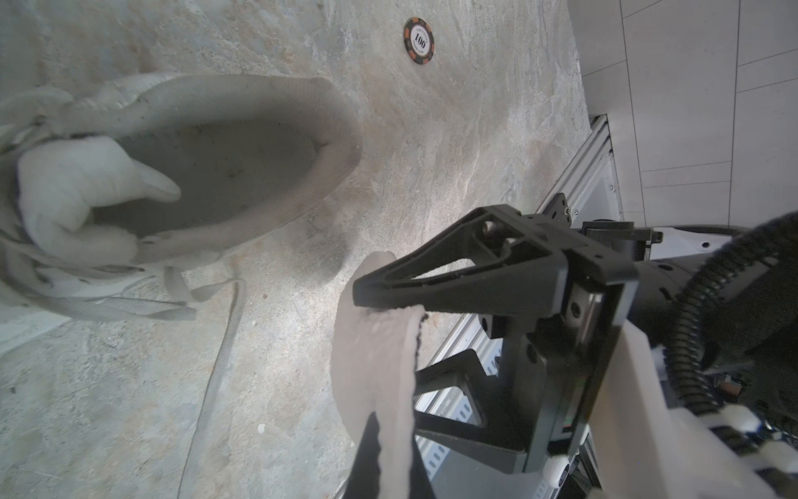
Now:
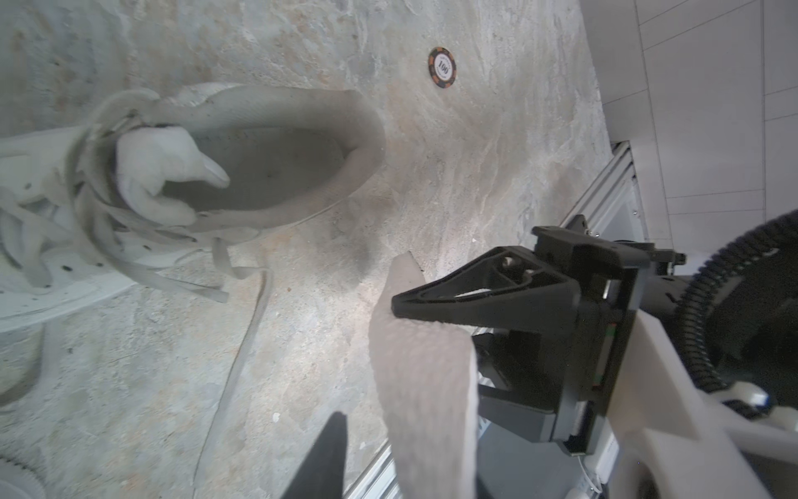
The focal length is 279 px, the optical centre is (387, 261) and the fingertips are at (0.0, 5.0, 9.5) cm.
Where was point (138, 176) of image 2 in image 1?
[49, 209]
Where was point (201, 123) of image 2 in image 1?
[133, 127]
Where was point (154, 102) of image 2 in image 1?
[66, 106]
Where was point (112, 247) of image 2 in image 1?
[36, 286]
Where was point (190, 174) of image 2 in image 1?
[124, 194]
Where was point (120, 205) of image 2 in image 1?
[32, 244]
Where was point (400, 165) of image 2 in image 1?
[378, 153]
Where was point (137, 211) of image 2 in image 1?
[53, 255]
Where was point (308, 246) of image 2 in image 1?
[283, 248]
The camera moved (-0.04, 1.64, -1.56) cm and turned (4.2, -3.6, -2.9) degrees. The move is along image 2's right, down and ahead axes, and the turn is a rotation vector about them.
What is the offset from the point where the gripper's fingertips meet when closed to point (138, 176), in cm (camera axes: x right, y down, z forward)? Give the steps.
In image 1: (49, 209)
Lens distortion: small
Corrected for the turn = (49, 209) rotated by (-4.2, 3.6, 2.9) degrees = (95, 218)
Disparity in x = 95 − 138 = -43 px
Pixels from centre = 95 − 387 = -292 px
Depth = (focal length × move right − pixels from centre × move ahead) / disparity = (279 × (-0.04) − (-292) × (-1.56)) / (-43) = (-11.16 − 455.52) / (-43) = -466.68 / (-43) = 10.9 cm
Right of the camera = (x − centre x) × depth / focal length = (138 − 387) × 10.9 / 279 = -9.7 cm
Down from the camera = (y − centre y) × depth / focal length = (176 − 261) × 10.9 / 279 = -3.3 cm
Offset = (right, down, depth) − fingertips = (-9.7, -3.3, 10.9) − (0.0, 5.0, 9.5) = (-9.7, -8.3, 1.4) cm
Is that point where the fingertips would close? no
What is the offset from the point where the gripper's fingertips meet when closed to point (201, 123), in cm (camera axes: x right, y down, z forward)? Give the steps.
In image 1: (133, 127)
Lens distortion: small
Corrected for the turn = (133, 127) rotated by (-4.2, 3.6, 2.9) degrees = (177, 146)
Disparity in x = 177 − 201 = -24 px
Pixels from centre = 177 − 387 = -210 px
Depth = (focal length × move right − pixels from centre × move ahead) / disparity = (279 × (-0.04) − (-210) × (-1.56)) / (-24) = (-11.16 − 327.6) / (-24) = -338.76 / (-24) = 14.1 cm
Right of the camera ≈ -9.4 cm
Down from the camera ≈ -6.6 cm
Offset = (right, down, depth) − fingertips = (-9.4, -6.6, 14.1) − (0.0, 5.0, 9.5) = (-9.4, -11.6, 4.6) cm
Is that point where the fingertips would close? no
